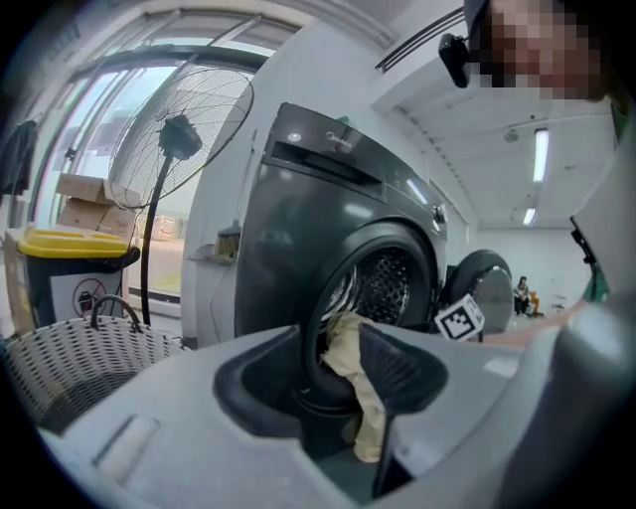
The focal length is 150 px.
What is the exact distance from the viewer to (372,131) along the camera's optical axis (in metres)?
1.30

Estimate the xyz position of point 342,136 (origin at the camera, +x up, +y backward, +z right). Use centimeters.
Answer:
(19.4, -21.7, 3.0)

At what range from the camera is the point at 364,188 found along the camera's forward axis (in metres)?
0.23

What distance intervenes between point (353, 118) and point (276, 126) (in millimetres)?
1542

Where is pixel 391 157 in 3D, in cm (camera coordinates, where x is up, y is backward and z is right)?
(19.7, -27.0, 14.0)

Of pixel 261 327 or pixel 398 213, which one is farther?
pixel 398 213

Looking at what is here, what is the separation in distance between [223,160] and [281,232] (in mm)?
930

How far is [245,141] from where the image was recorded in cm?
77.0

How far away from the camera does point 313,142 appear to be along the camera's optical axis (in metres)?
0.20

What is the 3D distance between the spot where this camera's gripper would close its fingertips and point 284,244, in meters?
0.11

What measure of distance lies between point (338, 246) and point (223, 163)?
95.4 centimetres

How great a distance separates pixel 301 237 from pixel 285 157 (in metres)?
0.11

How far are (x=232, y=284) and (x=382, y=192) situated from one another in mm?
679

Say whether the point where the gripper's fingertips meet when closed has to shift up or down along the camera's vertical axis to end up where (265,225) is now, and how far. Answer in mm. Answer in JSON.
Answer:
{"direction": "up", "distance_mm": 85}

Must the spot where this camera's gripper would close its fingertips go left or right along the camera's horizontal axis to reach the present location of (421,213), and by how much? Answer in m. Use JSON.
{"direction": "right", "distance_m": 0.228}

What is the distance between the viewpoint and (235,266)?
606 millimetres

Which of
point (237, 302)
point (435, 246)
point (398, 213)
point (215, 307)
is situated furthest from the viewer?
point (215, 307)

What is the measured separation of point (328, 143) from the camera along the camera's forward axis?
0.20 metres

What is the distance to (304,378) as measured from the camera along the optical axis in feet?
0.68

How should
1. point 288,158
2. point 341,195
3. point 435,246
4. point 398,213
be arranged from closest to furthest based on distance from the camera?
1. point 288,158
2. point 341,195
3. point 398,213
4. point 435,246

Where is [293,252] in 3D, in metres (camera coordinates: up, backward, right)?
(-0.001, -0.187, -0.039)

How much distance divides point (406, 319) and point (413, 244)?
26.6 cm

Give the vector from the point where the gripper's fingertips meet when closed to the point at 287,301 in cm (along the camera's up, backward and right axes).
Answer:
(-1.2, -7.6, -5.5)

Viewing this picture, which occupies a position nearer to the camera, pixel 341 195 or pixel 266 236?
pixel 266 236

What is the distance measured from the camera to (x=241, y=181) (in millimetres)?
785

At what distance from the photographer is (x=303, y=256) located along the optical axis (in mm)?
194

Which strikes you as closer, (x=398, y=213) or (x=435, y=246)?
(x=398, y=213)
